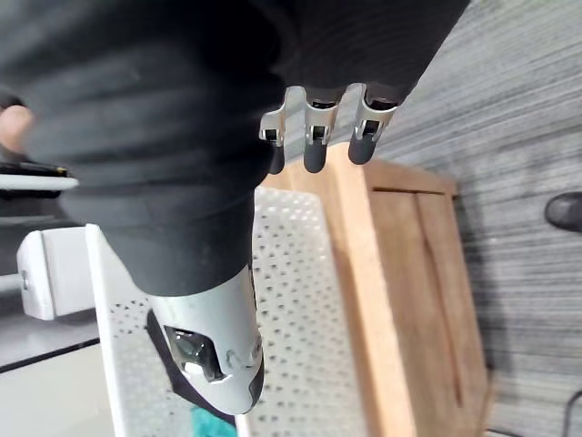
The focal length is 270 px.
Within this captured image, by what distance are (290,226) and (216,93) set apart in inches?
6.82

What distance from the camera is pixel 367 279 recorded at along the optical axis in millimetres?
239

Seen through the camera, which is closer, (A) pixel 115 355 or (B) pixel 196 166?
(B) pixel 196 166

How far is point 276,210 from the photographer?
0.21 metres

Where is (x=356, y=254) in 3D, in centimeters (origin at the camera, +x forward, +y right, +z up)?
(24.2, 6.6, -2.4)

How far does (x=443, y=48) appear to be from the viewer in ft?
1.67

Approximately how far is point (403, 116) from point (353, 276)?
0.45 metres

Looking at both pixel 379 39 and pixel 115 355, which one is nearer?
pixel 379 39

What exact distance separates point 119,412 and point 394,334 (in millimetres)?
291

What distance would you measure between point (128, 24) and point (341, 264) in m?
0.23

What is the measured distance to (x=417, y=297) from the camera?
0.28 metres

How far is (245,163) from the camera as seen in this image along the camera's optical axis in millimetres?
57

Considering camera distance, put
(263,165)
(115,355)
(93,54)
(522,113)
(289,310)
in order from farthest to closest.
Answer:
1. (522,113)
2. (115,355)
3. (289,310)
4. (263,165)
5. (93,54)

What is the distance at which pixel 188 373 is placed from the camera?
73 mm

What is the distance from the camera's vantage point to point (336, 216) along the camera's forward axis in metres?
0.25

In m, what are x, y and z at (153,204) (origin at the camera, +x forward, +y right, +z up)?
(0.052, -0.024, 0.004)

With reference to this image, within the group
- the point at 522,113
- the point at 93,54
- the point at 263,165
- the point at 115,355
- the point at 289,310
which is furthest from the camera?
the point at 522,113

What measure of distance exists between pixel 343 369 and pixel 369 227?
0.12 meters

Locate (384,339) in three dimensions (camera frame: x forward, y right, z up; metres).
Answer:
(0.235, 0.088, -0.096)

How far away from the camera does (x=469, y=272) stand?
0.49m

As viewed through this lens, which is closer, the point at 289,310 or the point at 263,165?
the point at 263,165

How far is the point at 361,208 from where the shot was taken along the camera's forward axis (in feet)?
0.79
